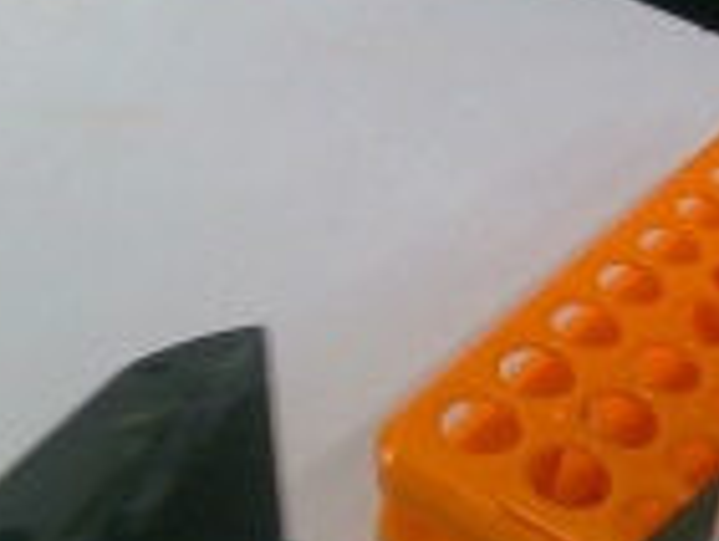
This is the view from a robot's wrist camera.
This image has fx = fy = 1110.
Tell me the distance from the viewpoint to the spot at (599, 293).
Depth: 27.3 cm.
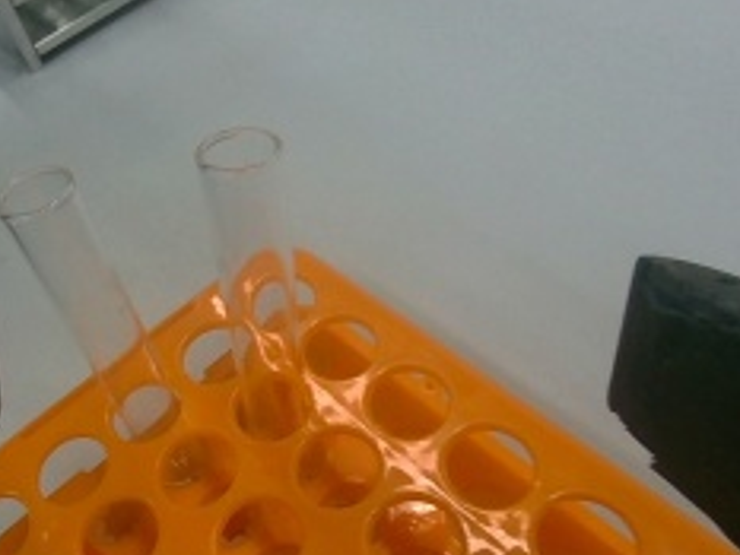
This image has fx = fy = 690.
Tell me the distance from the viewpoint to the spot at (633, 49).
Depth: 31.5 cm.
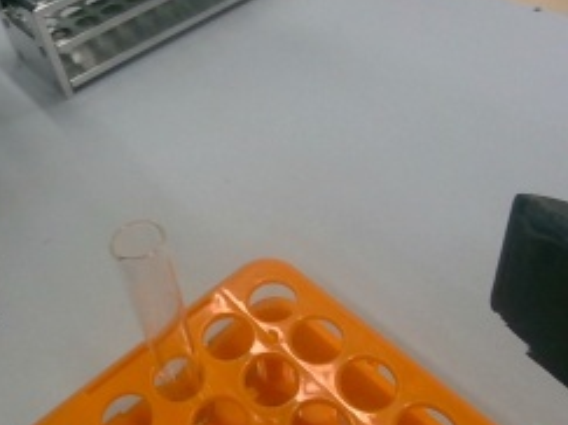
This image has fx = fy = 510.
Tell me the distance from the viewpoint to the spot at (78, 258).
Depth: 27.0 cm.
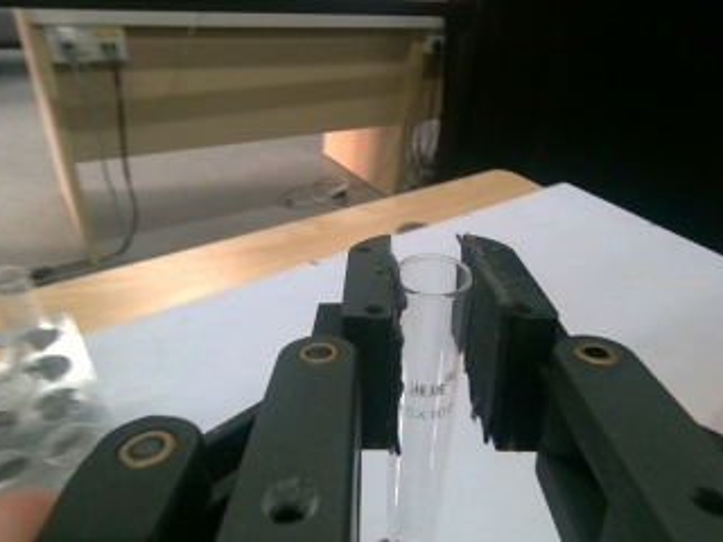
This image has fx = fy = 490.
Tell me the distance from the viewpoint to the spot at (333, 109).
Depth: 175.9 cm.
